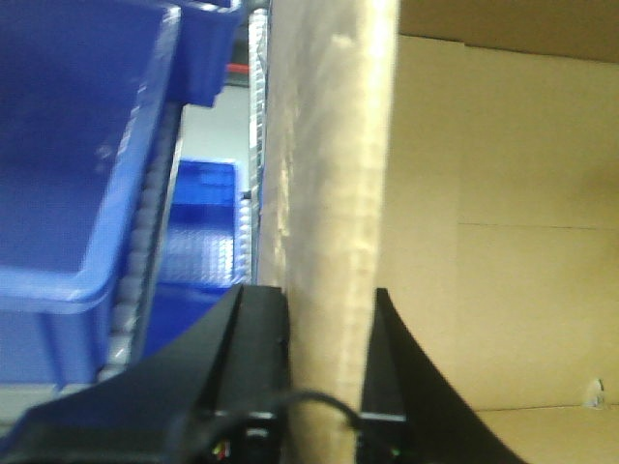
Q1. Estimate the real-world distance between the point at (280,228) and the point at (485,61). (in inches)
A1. 10.3 inches

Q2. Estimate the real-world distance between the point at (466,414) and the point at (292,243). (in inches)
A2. 2.0 inches

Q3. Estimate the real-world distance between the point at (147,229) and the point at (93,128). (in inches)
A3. 8.5 inches

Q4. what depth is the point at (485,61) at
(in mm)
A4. 335 millimeters

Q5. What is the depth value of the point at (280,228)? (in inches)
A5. 5.5 inches

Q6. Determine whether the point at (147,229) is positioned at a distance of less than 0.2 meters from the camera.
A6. no

